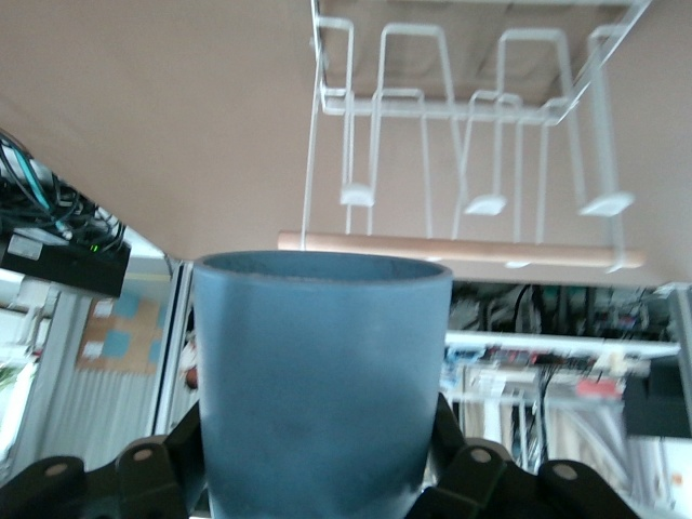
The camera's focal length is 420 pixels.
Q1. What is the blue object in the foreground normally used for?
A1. It is normally used for holding beverages.

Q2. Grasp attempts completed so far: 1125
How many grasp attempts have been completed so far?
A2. A total of 1125 grasp attempts have been completed so far.

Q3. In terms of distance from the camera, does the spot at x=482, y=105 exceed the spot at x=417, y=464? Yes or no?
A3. Yes.

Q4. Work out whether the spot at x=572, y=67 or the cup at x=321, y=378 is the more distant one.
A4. spot at x=572, y=67

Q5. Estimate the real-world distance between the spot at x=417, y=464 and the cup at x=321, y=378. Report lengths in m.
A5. 0.044

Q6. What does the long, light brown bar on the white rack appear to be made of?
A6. It appears to be made of wood.

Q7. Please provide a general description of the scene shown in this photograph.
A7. A blue cup stands in the foreground between the black fingers of a gripper, in front of a pale surface. A white wire rack with a wooden bar rests on that surface. The background is a cluttered indoor area with cables, equipment and shelving.

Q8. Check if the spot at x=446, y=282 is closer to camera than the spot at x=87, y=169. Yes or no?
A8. Yes.

